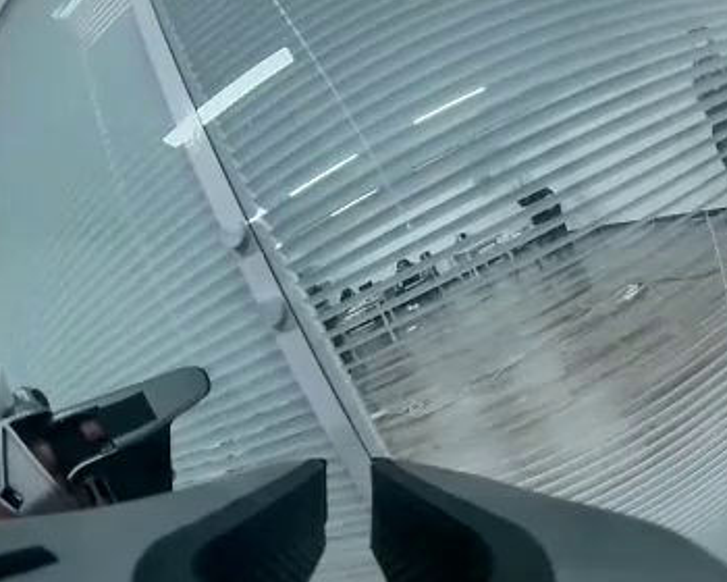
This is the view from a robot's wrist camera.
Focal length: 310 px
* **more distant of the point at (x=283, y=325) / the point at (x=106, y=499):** The point at (x=283, y=325).
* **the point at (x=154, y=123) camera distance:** 37.5 cm.
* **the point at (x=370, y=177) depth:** 33.5 cm.
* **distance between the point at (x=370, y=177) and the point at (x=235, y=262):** 19.2 cm.
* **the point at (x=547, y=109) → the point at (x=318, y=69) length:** 26.3 cm.
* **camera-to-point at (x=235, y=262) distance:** 37.1 cm.
